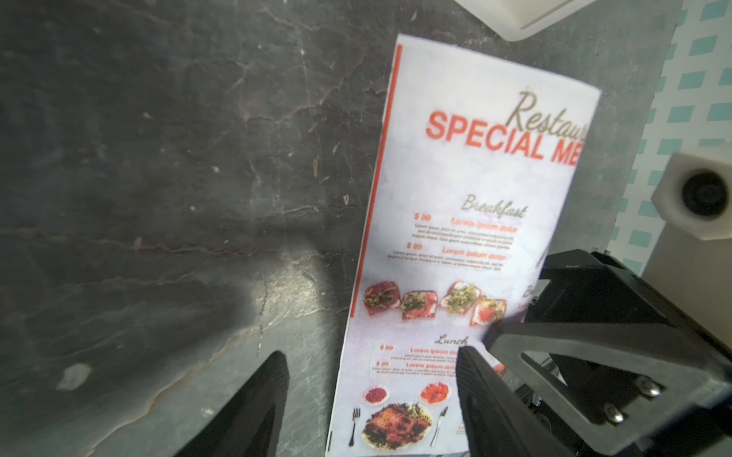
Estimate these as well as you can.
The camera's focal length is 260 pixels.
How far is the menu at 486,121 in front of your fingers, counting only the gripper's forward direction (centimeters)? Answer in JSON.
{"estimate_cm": 4.5}
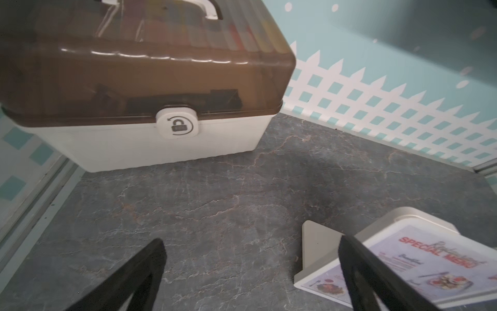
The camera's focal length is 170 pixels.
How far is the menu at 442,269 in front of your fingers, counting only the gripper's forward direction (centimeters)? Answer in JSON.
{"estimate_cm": 5.3}
